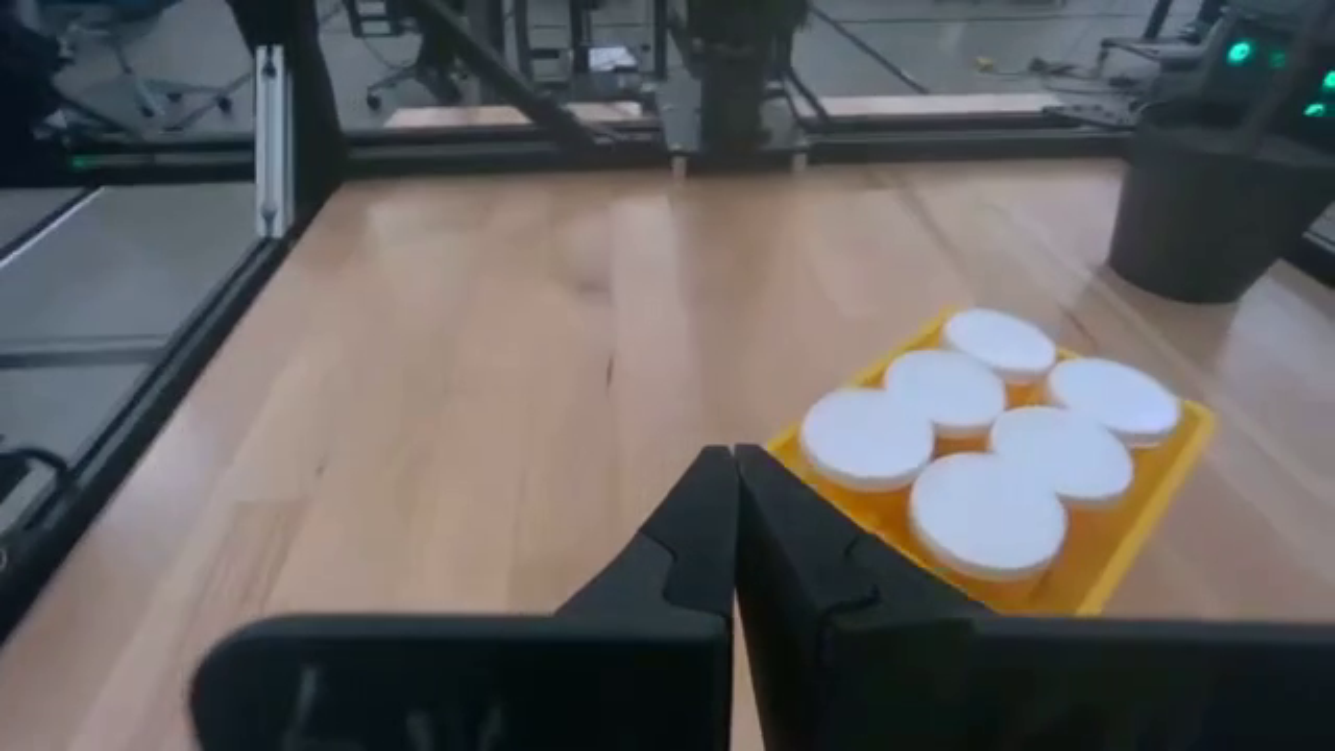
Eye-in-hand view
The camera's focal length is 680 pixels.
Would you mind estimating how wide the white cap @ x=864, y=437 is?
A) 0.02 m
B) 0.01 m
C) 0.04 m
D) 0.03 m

C

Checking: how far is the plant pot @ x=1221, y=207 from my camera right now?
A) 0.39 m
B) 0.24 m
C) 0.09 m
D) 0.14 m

A

